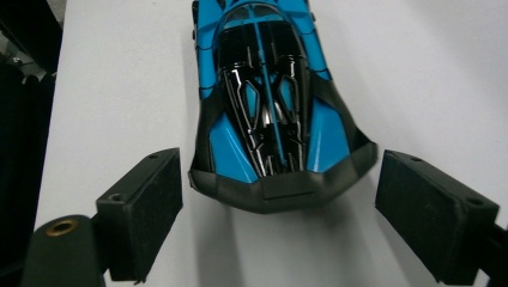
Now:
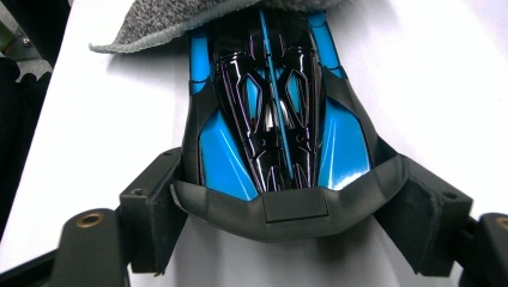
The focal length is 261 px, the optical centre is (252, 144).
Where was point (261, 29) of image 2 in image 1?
moved
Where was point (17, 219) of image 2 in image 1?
[50, 156]
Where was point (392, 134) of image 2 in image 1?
hidden
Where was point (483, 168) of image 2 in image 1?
[392, 80]
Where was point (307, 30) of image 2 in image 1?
moved
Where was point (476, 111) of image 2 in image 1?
[389, 43]
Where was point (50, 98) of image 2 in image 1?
[61, 73]
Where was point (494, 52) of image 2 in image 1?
out of view
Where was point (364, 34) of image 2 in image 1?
out of view
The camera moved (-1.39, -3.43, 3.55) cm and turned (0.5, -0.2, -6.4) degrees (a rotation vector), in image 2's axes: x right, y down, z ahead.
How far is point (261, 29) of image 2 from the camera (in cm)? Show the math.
Match in image 1: it moved, so can't triangulate
Estimated depth ≈ 9.5 cm
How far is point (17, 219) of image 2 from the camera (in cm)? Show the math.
Match in image 1: (50, 156)
Lens distortion: small
Corrected for the turn = (50, 156) rotated by (-0.5, 0.2, 6.4) degrees = (51, 136)
Disparity in y = 136 − 219 = -83 px
Pixels from centre = 136 − 144 = -8 px
Depth = (focal length × move down − pixels from centre × move ahead) ÷ disparity = (261 × (-3.43) − (-8) × 3.55) ÷ (-83) = (-895.23 − (-28.4)) ÷ (-83) = -866.83 ÷ (-83) = 10.4 cm
